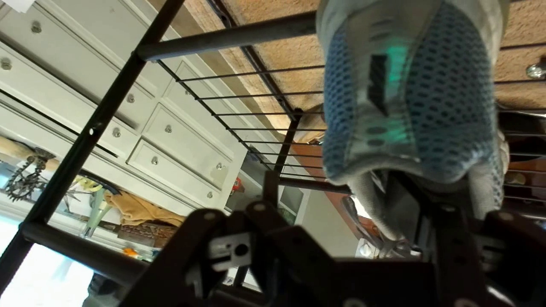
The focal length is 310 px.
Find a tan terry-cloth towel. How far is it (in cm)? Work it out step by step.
Pixel: (139, 210)
Edges: (136, 224), (147, 200)
Apparent size = √((147 - 136)² + (224 - 200)²) = 26 px
Physical size ≈ 14.7 cm
Distance from the camera = focal length × physical size / apparent size = 310 × 14.7 / 26 = 175.3 cm
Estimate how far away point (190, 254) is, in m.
0.094
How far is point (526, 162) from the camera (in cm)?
48.1
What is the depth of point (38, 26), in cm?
119.8
